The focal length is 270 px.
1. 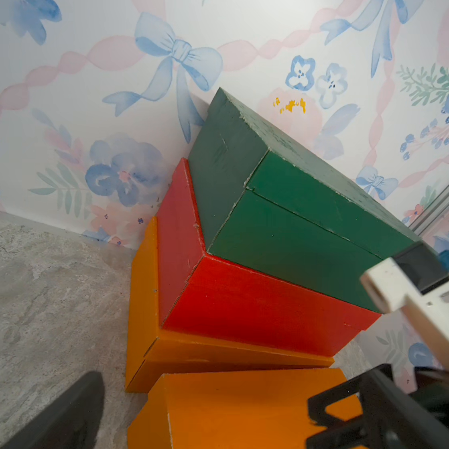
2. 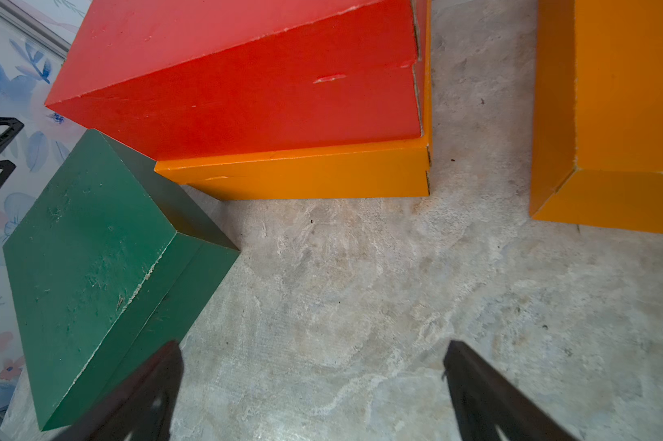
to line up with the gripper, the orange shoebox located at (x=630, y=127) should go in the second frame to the left.
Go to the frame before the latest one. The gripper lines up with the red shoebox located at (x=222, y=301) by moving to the left.
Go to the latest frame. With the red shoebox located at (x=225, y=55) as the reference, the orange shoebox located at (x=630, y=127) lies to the right in the picture.
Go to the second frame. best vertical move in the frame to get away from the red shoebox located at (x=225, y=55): down
